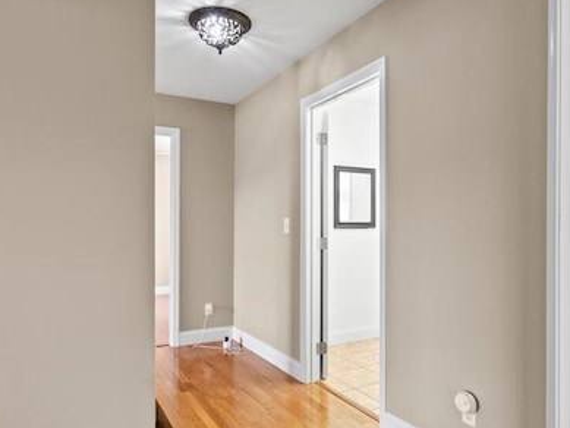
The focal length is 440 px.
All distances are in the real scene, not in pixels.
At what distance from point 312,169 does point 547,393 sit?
2.29m

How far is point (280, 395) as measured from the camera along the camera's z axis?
9.68 ft

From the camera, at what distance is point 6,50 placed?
5.61 ft

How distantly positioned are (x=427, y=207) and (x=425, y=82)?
0.62 m

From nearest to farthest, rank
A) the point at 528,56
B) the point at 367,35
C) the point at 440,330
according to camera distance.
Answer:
the point at 528,56
the point at 440,330
the point at 367,35

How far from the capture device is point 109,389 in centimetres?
178

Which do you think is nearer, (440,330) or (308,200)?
(440,330)

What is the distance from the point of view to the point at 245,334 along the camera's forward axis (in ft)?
13.7

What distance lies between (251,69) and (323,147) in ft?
3.02

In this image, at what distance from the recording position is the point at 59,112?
1.77 meters

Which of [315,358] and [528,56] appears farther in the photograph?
[315,358]

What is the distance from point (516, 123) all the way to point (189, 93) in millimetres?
3230

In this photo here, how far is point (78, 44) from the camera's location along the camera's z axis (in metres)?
1.82

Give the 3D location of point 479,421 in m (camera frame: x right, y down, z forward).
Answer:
(0.85, 0.90, 1.78)

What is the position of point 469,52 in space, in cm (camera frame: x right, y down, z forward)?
(82, -71, 196)

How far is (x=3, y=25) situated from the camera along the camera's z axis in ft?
5.61

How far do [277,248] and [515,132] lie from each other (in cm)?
231

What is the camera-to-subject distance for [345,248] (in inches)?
177

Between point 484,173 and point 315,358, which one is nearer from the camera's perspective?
point 484,173

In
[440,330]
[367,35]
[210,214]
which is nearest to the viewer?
[440,330]

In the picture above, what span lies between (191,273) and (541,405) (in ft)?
11.2

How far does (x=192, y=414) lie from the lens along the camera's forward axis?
2.65 metres

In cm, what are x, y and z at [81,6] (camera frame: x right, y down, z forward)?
(-79, -80, 183)
